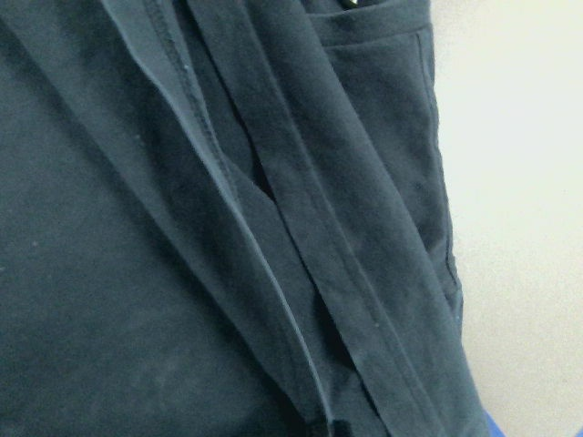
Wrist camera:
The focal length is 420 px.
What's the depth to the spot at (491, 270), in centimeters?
22.1
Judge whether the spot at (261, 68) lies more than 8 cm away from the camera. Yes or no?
Yes
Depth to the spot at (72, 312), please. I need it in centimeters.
16.6
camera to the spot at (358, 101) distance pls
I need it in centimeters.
19.9
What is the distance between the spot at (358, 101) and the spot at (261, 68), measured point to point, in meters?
0.049
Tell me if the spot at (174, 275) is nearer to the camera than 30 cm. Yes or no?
Yes
